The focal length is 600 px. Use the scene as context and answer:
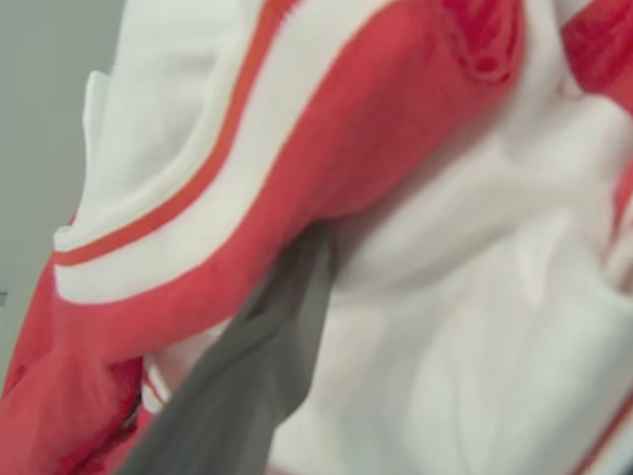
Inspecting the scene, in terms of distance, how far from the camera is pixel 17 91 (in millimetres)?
940

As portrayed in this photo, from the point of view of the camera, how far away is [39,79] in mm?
919

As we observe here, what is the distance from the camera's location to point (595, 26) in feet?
0.258

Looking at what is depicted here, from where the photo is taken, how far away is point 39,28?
0.840 m

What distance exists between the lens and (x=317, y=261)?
0.316 feet

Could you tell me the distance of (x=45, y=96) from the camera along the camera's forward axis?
95.1 centimetres

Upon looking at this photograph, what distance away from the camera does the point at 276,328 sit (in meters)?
0.084

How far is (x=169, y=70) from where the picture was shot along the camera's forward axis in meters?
0.128
